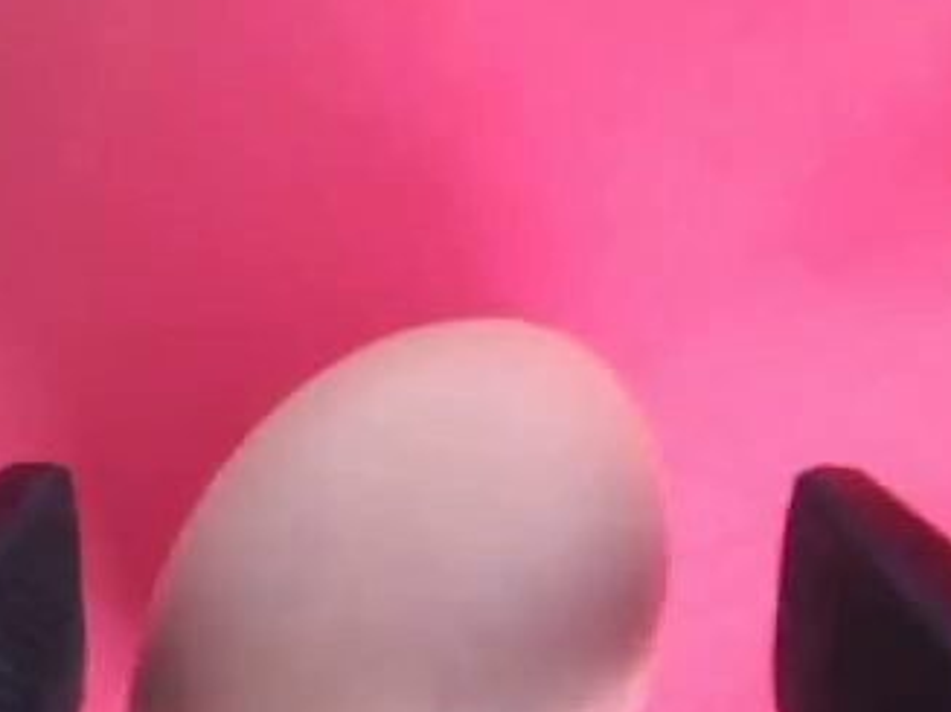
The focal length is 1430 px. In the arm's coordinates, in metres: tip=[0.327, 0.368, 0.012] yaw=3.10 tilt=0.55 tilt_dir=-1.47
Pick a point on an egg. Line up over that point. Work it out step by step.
Egg: pixel (402, 626)
Spot straight below the gripper: (444, 572)
Error right in the image: about -0.003 m
Error up in the image: about -0.003 m
Image right, in the arm's axes = (cos(yaw), sin(yaw)) = (cos(3.10), sin(3.10)) = (-0.999, 0.042)
Image up, in the arm's axes = (-sin(yaw), cos(yaw)) = (-0.042, -0.999)
Move = error right * image right + error up * image up = -0.003 * (-0.999, 0.042) + (-0.003) * (-0.042, -0.999) = (0.003, 0.003) m
Target = tip + move = (0.327, 0.368) + (0.003, 0.003) = (0.330, 0.371) m
Distance to move = sqrt(0.003^2 + 0.003^2) = 0.004 m
Already lined up (within 0.02 m)? 0.004 < 0.02, so yes
